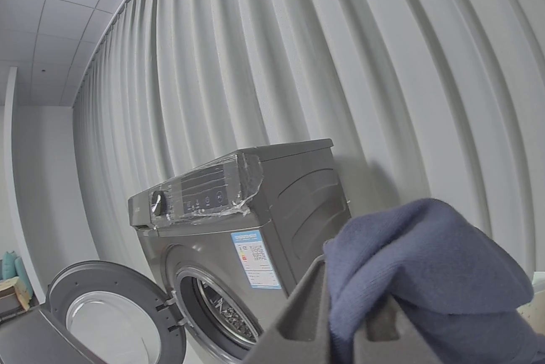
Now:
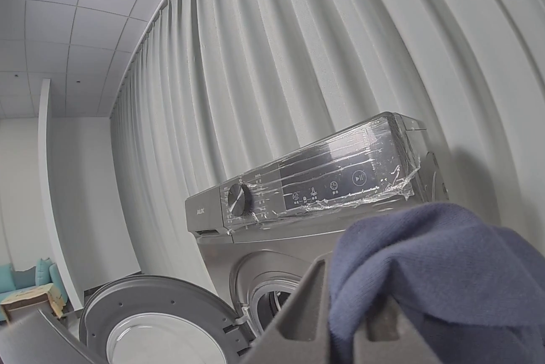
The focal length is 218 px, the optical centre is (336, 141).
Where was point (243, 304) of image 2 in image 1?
[172, 288]
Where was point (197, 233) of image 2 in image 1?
[136, 227]
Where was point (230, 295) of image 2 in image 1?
[161, 280]
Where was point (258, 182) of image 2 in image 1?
[170, 190]
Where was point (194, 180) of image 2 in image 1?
[147, 176]
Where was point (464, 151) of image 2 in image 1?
[378, 164]
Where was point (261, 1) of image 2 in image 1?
[212, 8]
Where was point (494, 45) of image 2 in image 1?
[414, 66]
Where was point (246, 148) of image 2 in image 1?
[191, 148]
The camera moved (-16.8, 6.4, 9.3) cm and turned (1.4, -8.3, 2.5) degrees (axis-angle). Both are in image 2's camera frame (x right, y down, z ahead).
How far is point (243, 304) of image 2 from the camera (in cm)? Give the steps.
Same point in image 1: (172, 288)
Lens distortion: too large to triangulate
Estimated depth ≈ 44.2 cm
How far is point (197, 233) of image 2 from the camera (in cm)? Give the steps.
Same point in image 1: (136, 227)
Lens distortion: too large to triangulate
Estimated depth ≈ 48.7 cm
